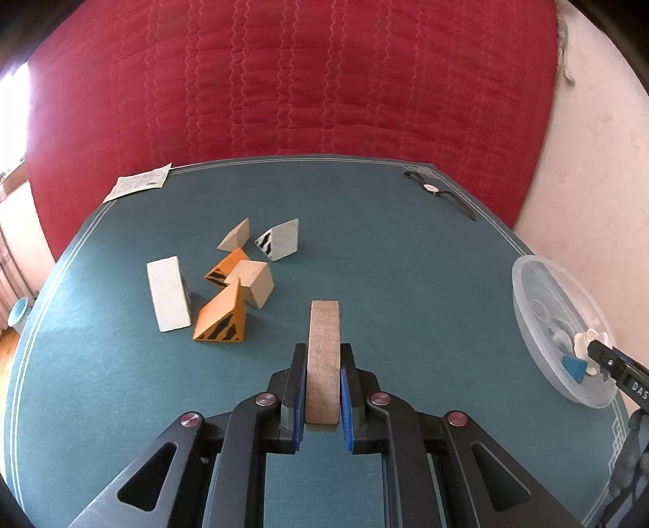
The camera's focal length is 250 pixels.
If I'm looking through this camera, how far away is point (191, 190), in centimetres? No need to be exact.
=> Somewhere near 36 centimetres.
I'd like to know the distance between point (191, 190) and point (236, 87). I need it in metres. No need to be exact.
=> About 0.25 metres, straight-line.
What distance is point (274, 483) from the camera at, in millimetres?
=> 113 millimetres from the camera.
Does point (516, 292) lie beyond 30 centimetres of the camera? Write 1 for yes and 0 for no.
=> 0
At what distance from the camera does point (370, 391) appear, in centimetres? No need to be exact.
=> Estimated at 8 centimetres.
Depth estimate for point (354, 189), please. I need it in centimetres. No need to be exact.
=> That's 39 centimetres.
